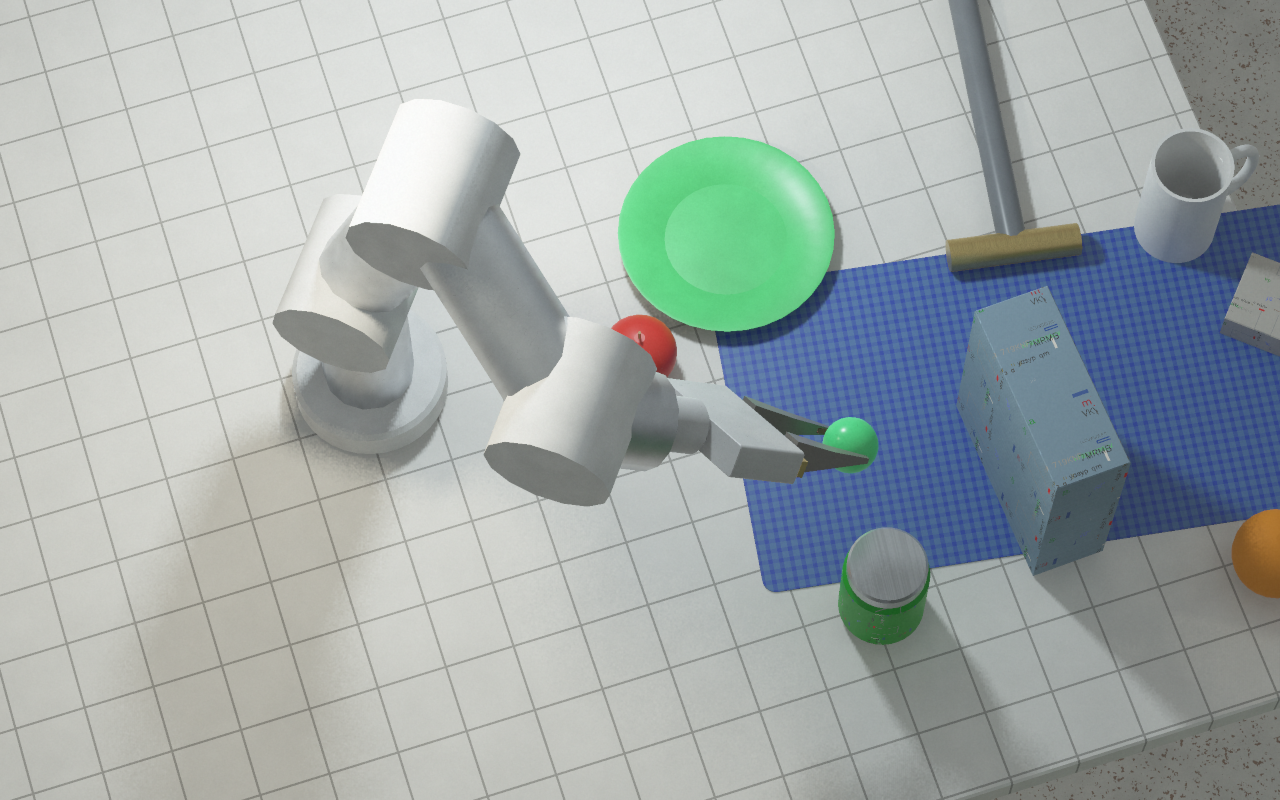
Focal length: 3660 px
Relative to the camera, the ball near x=853, y=440 sits at a depth of two hundred seventy-seven centimetres.
The depth at the hammer near x=997, y=167 is three hundred six centimetres.
From the lens, the plate near x=726, y=233 is about three hundred six centimetres away.
